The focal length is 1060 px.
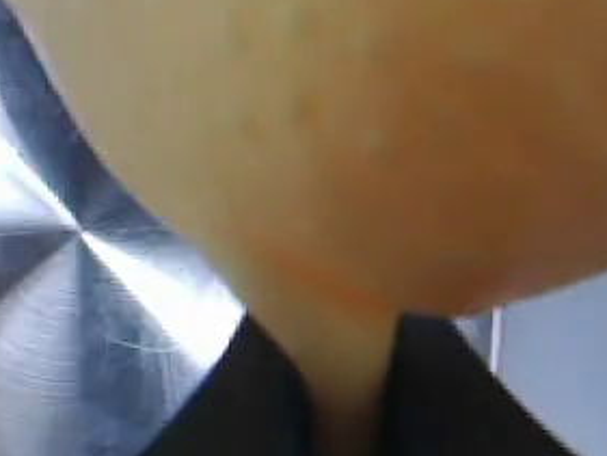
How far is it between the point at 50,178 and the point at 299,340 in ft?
0.686

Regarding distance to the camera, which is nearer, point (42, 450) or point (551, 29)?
point (551, 29)

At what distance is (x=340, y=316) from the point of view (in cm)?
9.0

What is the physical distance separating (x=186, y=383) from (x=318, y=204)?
0.218 meters

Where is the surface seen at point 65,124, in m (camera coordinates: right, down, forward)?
(-0.066, -0.029, 0.294)

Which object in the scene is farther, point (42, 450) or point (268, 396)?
point (42, 450)

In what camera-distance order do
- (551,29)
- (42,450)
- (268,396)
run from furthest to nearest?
1. (42,450)
2. (268,396)
3. (551,29)

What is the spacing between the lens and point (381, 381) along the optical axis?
3.69 inches

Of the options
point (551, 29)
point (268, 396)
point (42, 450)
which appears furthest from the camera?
point (42, 450)

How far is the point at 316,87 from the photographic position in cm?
7.5

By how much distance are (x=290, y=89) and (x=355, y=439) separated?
34 mm

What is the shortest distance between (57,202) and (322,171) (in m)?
0.221

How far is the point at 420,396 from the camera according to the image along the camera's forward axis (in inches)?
3.55

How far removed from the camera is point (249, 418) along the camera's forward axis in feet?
0.285

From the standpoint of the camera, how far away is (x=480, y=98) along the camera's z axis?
73 mm

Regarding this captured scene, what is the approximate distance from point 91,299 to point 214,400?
202 millimetres

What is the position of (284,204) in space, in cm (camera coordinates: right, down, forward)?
(-0.1, -0.2, 8.1)

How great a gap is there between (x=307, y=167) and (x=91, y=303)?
216mm

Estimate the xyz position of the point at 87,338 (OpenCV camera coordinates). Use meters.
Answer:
(-0.056, 0.028, 0.283)

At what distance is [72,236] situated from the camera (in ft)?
0.946

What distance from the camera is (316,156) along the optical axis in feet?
0.255

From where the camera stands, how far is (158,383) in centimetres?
28.8
